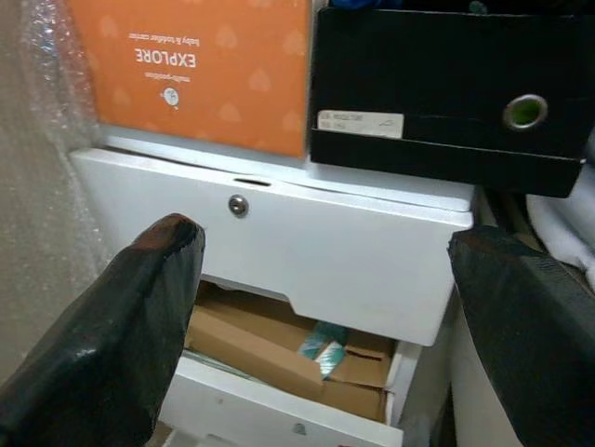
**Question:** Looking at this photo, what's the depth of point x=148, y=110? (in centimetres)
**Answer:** approximately 37 centimetres

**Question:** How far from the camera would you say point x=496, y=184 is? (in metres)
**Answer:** approximately 0.29 metres

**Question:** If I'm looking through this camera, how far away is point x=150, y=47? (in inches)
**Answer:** approximately 13 inches

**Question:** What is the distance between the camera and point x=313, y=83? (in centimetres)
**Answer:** approximately 30 centimetres

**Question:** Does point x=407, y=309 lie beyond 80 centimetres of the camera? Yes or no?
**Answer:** no

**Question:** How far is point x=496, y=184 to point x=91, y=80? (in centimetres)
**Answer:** approximately 38 centimetres

